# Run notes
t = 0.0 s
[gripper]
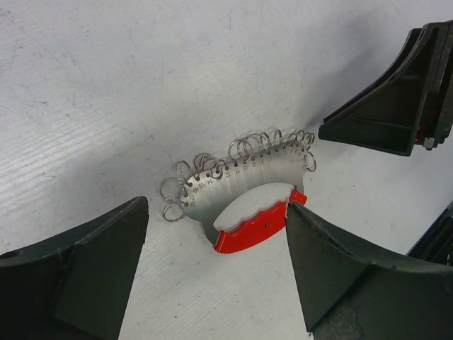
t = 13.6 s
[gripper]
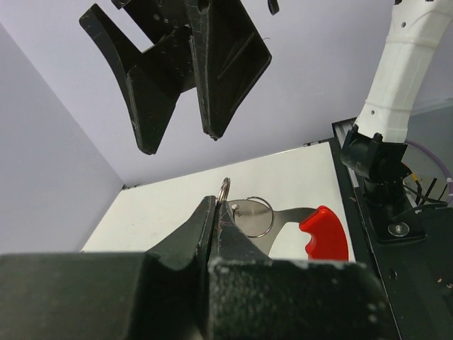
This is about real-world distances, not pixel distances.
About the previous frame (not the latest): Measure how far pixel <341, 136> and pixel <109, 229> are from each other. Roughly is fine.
23 cm

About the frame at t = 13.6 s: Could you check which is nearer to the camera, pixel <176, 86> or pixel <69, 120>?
pixel <176, 86>

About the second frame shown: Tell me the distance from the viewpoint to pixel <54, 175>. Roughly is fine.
77 cm

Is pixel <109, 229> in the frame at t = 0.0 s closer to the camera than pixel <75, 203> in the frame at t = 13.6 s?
yes

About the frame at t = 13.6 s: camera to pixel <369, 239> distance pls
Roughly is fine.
47 cm

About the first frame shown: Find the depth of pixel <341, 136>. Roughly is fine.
26 cm

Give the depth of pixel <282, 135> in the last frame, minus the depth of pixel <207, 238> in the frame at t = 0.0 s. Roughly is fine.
55 cm

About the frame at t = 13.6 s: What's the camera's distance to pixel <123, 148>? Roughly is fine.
93 cm

